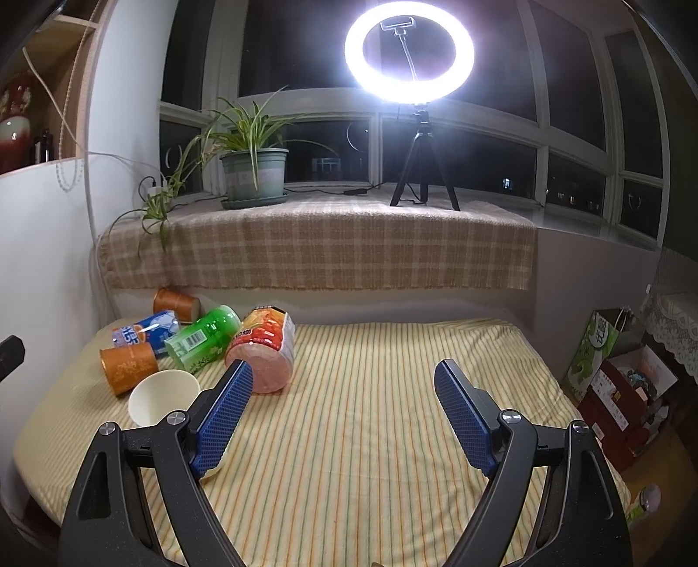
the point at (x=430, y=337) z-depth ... 416 mm
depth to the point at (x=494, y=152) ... 1021 mm
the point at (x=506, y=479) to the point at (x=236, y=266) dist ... 469 mm
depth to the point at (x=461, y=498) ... 176 mm
